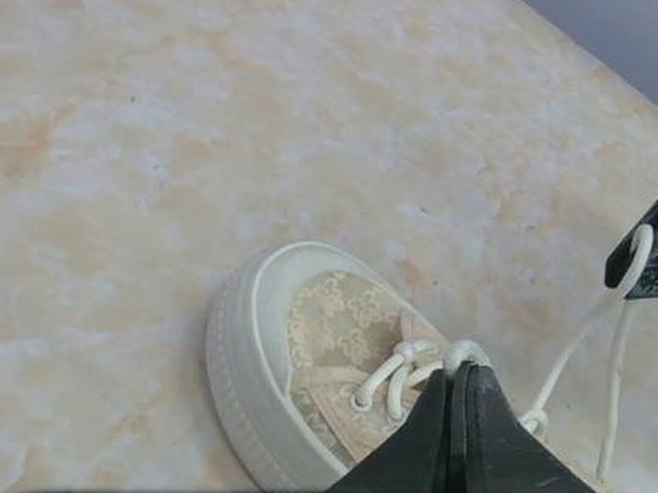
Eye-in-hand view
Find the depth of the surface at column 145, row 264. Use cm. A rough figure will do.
35 cm
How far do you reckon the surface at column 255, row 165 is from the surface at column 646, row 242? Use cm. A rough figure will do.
25 cm
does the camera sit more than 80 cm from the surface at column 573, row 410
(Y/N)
N
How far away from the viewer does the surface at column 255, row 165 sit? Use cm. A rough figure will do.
42 cm
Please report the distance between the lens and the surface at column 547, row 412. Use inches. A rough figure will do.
14 in
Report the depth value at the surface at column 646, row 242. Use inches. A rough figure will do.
9 in
